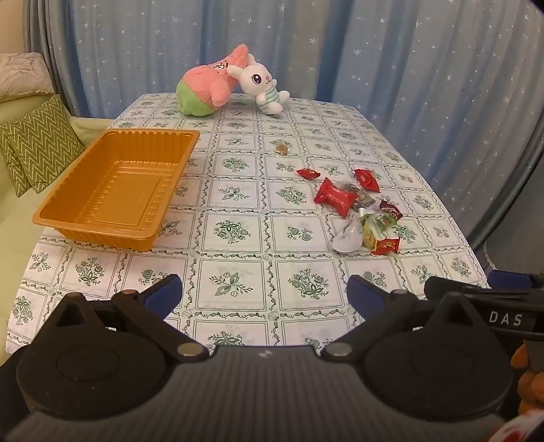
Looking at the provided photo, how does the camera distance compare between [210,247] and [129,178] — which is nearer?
[210,247]

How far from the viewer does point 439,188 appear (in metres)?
1.13

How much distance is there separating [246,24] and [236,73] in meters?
0.37

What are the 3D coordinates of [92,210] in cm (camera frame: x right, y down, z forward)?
(-29.7, -0.7, 36.7)

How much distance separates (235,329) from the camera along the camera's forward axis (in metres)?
0.27

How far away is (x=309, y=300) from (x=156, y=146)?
397 mm

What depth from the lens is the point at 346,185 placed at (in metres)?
0.46

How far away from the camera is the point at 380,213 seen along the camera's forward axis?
447mm

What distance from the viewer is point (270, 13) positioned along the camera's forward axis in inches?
28.50

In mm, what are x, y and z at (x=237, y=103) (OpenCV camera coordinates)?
(-88, -353, 749)

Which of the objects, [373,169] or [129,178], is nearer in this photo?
[129,178]

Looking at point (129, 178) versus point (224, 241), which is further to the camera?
point (129, 178)

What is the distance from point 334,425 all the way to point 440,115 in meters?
1.13

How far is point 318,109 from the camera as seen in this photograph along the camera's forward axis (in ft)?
2.59

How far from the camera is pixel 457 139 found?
0.91 meters

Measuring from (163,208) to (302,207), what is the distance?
0.757 feet

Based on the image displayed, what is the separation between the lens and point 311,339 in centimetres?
27.0
